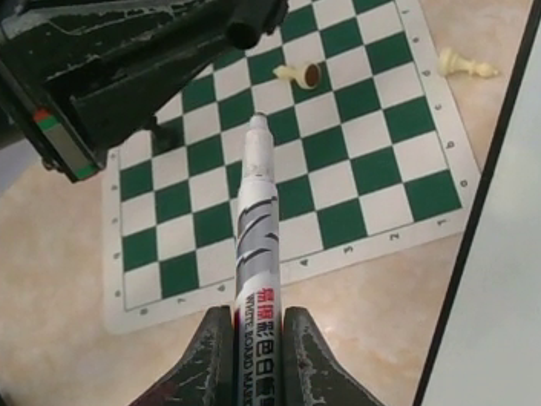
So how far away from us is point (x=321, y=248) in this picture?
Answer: 527 mm
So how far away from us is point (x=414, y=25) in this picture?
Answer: 587 mm
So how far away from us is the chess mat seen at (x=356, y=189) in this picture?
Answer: 537 mm
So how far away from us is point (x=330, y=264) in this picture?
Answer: 518 mm
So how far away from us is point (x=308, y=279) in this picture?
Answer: 521 mm
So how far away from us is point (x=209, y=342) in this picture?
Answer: 113 mm
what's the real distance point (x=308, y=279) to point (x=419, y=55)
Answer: 216 mm
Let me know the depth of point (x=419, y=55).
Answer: 571 mm
